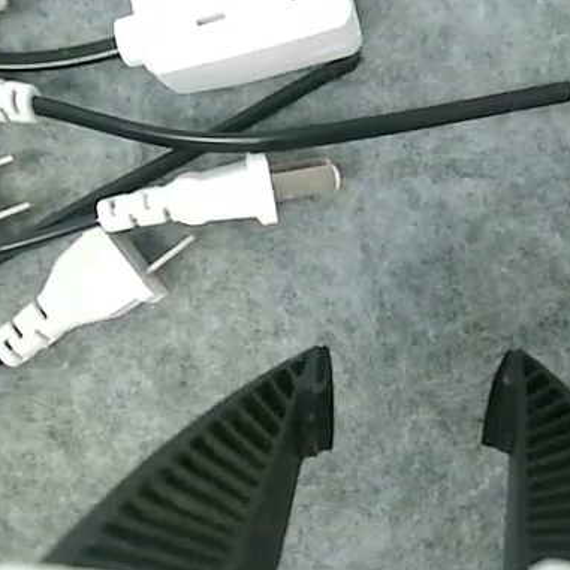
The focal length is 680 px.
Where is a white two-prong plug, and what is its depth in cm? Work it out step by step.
Pixel: (102, 277)
Endpoints: (70, 245), (104, 318)
Size in the image = sqrt((104 - 70)^2 + (318 - 245)^2) = 81 px
Real size ≈ 1.9 cm
Distance from the camera = focal length * real size / size in the image = 680 * 1.9 / 81 = 16.0 cm
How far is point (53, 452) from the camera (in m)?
0.167
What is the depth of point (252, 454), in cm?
10.0
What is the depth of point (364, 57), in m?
0.168
